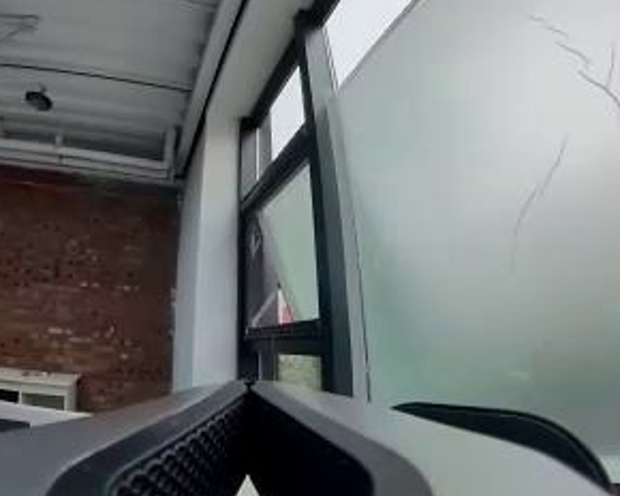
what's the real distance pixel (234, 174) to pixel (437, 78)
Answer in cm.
around 140.8 cm
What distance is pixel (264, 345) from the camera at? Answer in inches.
around 57.9 in
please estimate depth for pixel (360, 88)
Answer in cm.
around 106.7 cm
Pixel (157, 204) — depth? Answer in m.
around 2.640 m
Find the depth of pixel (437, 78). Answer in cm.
around 77.1 cm
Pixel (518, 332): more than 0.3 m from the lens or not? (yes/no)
yes
